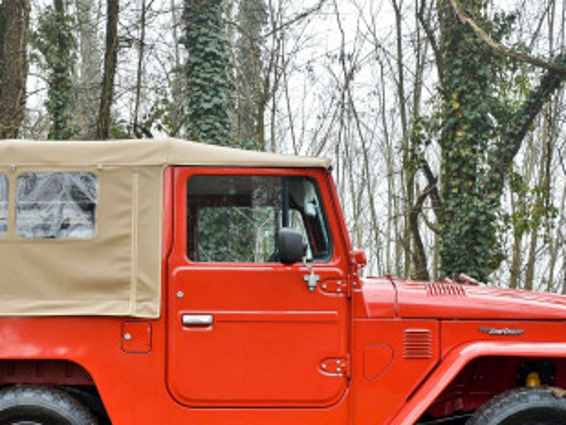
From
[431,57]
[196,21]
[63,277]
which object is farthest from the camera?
[431,57]

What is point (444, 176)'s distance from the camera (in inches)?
619

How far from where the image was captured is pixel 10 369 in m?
7.04

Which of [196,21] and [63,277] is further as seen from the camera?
[196,21]

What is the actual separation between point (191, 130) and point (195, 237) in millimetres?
7216

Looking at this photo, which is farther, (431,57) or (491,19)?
(431,57)

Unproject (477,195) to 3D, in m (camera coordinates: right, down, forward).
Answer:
(2.70, -0.23, 15.49)

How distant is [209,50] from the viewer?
14269 mm

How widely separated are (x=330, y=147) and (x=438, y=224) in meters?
7.19

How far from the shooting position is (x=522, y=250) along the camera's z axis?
19.6 m

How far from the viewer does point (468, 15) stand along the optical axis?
49.9 ft

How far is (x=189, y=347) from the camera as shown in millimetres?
6936

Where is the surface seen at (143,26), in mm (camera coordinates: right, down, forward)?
(-2412, -3220, 18030)

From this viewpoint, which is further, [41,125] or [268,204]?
[41,125]

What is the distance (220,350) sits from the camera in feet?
22.8

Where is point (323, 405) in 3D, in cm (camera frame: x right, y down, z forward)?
(26, 128, 700)

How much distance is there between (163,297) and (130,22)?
12791 mm

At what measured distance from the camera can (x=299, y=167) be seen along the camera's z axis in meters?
7.23

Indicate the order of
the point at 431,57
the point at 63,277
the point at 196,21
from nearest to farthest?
1. the point at 63,277
2. the point at 196,21
3. the point at 431,57

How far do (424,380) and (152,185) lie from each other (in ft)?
7.26

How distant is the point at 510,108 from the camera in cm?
1539

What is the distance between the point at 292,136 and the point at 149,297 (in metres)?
15.4

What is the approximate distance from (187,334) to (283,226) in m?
0.99
